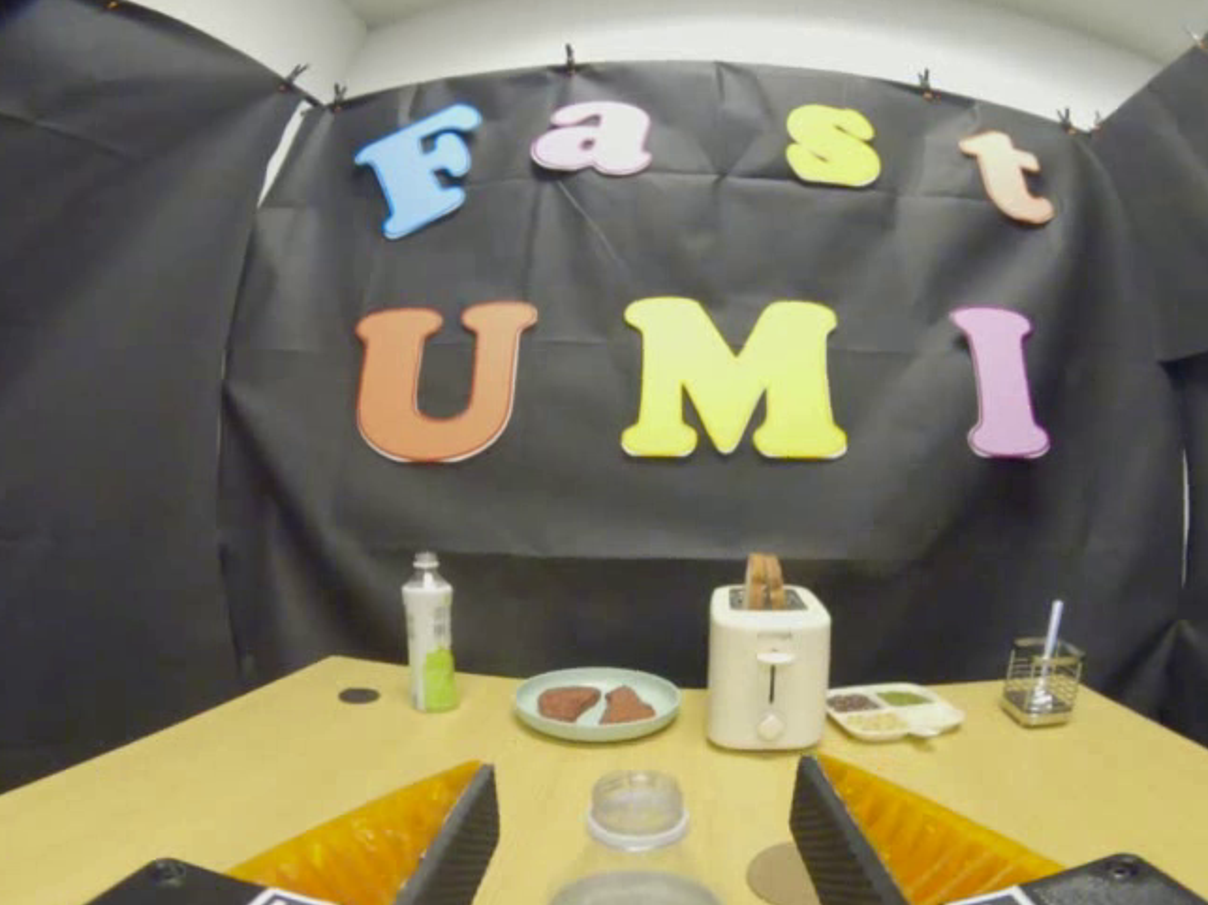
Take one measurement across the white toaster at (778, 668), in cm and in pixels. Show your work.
Physical span: about 11.6 cm
Edges: (709, 668), (827, 668)
Span in pixels = 827 - 709 = 118 px
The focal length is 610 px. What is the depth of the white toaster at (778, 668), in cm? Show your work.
Distance = focal length * physical span / span in pixels = 610 * 11.6 / 118 = 60.0 cm
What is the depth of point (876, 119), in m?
0.845
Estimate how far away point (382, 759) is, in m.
0.483
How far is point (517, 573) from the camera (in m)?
0.829
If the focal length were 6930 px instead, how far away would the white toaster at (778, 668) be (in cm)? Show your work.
Distance = focal length * physical span / span in pixels = 6930 * 11.6 / 118 = 681.3 cm
